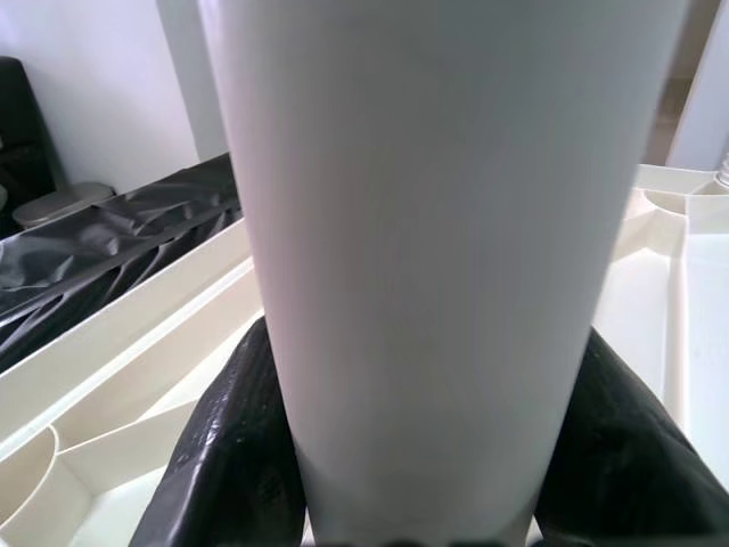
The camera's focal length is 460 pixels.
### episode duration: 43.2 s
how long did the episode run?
The episode ran for 43.2 s.

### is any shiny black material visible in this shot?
Yes, there is.

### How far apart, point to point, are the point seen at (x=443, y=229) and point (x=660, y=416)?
Best guess: 39 millimetres.

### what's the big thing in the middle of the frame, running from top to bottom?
It's a plain, pale grey-white tapered object that looks like a cup, narrower at the bottom.

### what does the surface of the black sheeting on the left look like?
It's glossy and wrinkled, with lots of creases and folds.

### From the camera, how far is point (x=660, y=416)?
Its depth is about 59 millimetres.

